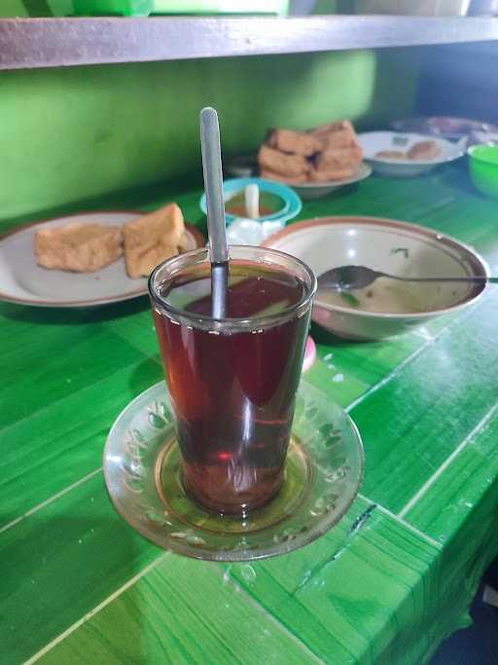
For my depth test, please say which of the metal spoon seen at (214, 209) and the fried tofu seen at (78, 246) is the farther object.
Answer:
the fried tofu
Which object has the greater depth, the white bowl seen at (385, 258) or the glass saucer seen at (225, 535)?
Answer:
the white bowl
Tell me if the spot at pixel (346, 545) is beyond 74 centimetres from the camera. (yes/no)
Answer:
no
Range to the spot at pixel (17, 456) in cm?
Answer:
around 51.5 centimetres
Find the depth of the spot at pixel (60, 55). I need it in cm.
Answer:
around 56.2 centimetres
Give me the depth of the spot at pixel (13, 429). I need it in cm.
Answer:
around 53.5 centimetres
Please compute the straight-line distance between the metal spoon seen at (214, 209) and the white bowl seen at (385, 258). I need it in cm.
Answer:
around 29.9 centimetres
